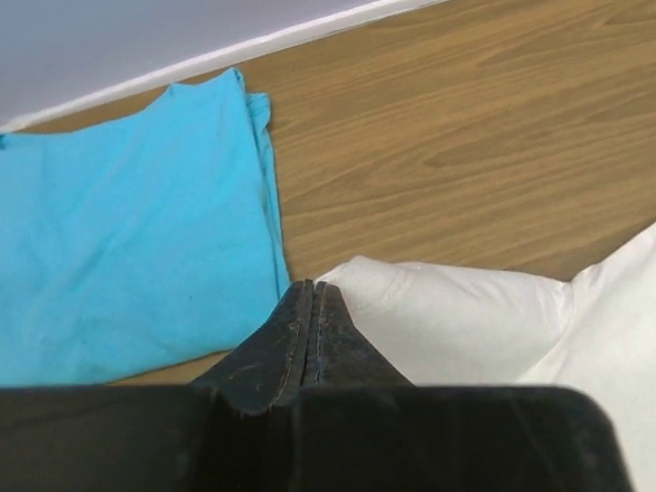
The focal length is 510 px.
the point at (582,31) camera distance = 0.370 metres
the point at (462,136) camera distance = 0.356 metres
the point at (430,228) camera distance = 0.336 metres
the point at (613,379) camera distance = 0.285 metres
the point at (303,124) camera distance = 0.384 metres
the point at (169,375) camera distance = 0.331 metres
